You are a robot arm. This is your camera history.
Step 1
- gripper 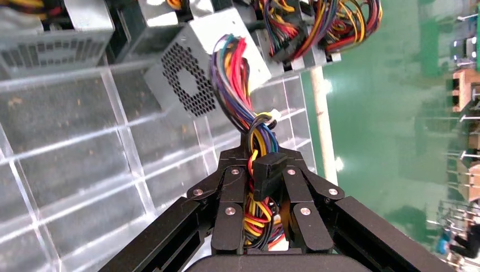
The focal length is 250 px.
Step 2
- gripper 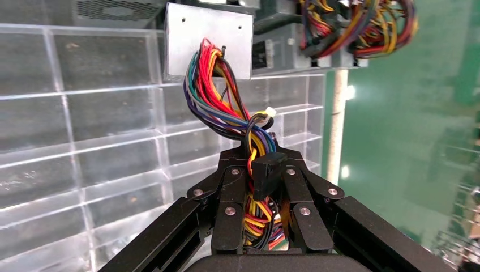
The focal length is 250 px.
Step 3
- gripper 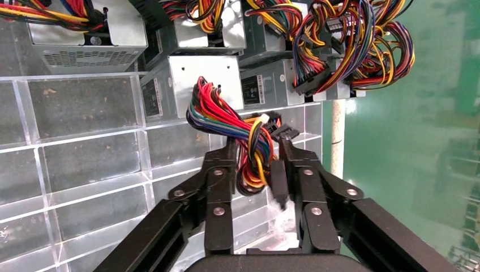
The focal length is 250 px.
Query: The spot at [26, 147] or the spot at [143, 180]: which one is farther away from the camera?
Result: the spot at [143, 180]
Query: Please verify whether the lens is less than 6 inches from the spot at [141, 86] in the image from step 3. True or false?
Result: false
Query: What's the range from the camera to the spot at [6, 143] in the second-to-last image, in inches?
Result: 11.5 inches
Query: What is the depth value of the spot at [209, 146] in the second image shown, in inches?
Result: 17.9 inches
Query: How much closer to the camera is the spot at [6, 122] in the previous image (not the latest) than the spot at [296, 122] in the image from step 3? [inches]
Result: 9.7 inches
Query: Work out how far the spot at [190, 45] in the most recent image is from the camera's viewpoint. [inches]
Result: 9.8 inches
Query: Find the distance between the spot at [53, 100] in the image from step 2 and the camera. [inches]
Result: 12.1 inches
